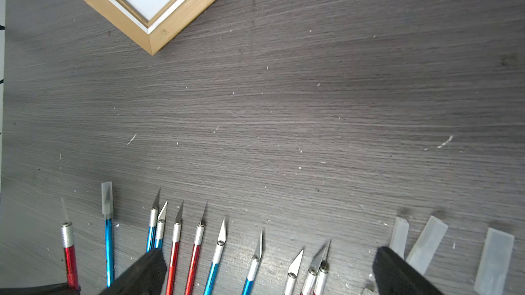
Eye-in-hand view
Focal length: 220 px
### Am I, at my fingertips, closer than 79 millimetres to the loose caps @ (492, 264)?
no

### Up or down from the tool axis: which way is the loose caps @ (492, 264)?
down

